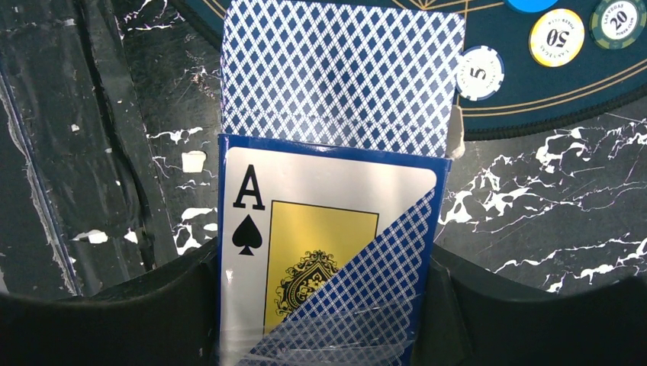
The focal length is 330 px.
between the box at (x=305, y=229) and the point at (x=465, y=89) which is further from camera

The more distant is the point at (x=465, y=89).

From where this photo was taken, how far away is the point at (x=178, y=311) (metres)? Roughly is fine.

Roughly 0.08 m from the viewpoint.

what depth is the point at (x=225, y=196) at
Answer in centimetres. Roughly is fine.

Maybe 10 cm.

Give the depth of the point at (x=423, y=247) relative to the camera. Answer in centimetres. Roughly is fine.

Its depth is about 9 cm.

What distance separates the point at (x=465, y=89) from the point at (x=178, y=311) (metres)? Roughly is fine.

About 0.25 m.

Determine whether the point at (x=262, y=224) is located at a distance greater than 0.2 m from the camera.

no

